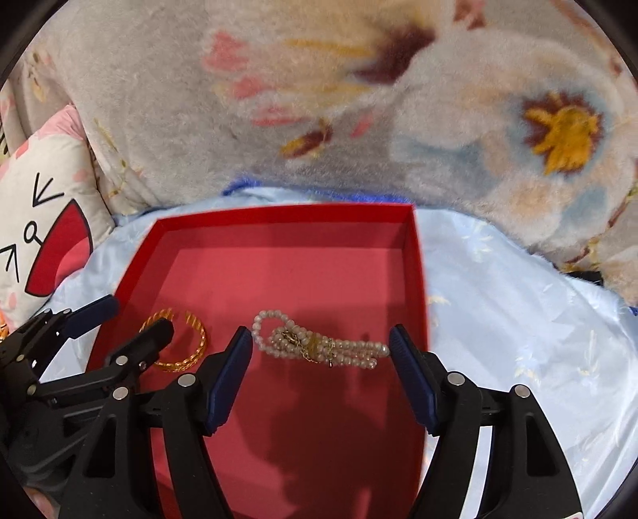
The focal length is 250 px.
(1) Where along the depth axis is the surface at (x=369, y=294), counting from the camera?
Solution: 18.2 cm
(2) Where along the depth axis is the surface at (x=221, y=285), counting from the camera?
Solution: 20.5 cm
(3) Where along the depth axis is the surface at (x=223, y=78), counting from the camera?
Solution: 13.7 cm
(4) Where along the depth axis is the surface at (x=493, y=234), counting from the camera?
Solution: 16.4 cm
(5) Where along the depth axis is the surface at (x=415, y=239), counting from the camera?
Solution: 14.7 cm
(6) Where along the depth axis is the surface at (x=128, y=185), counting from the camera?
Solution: 29.7 cm
